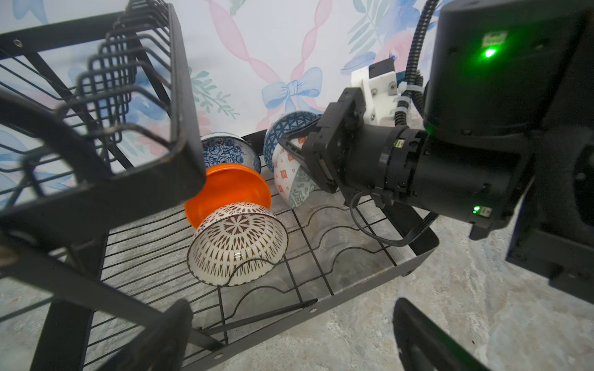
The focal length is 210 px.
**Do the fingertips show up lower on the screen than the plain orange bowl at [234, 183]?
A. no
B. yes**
B

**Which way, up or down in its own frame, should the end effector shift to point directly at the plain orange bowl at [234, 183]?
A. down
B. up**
A

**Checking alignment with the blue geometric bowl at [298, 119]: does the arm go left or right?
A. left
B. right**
B

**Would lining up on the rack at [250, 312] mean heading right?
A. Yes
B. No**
B

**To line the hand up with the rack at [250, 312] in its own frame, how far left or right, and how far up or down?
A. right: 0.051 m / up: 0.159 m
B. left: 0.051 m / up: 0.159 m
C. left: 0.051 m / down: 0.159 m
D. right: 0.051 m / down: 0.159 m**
C

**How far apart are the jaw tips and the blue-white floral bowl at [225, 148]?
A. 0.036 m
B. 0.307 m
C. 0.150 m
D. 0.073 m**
B

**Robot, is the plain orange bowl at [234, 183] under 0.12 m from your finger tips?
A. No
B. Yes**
A

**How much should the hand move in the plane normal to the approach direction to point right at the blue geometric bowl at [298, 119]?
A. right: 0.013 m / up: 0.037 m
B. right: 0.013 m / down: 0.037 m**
A

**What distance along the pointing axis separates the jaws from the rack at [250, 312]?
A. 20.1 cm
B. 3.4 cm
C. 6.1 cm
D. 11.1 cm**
D

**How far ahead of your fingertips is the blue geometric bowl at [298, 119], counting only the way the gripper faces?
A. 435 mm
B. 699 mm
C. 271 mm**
C

